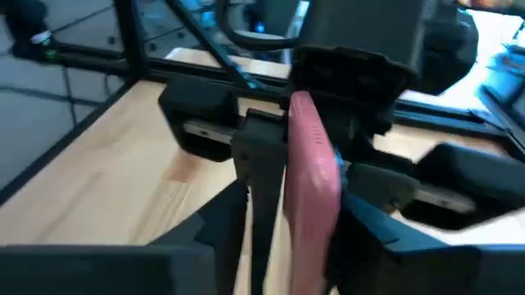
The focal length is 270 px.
As viewed from the wrist camera, by how much is the pink case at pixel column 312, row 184 above or below the gripper's line? Roughly is fine.
0.02 m up

